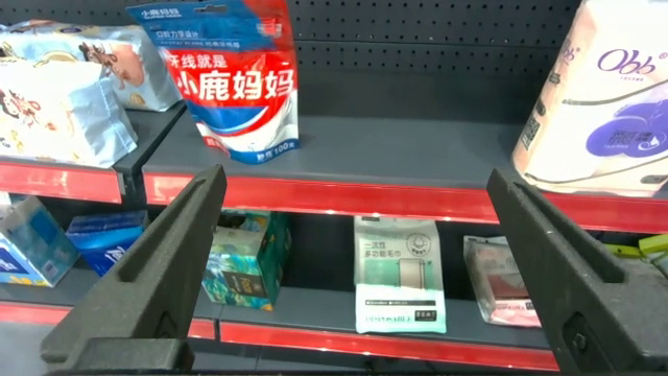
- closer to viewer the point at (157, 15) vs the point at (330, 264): point at (157, 15)
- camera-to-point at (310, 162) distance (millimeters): 418
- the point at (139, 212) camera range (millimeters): 681
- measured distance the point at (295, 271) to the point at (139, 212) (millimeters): 334
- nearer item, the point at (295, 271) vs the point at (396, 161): point at (396, 161)
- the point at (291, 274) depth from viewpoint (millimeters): 740
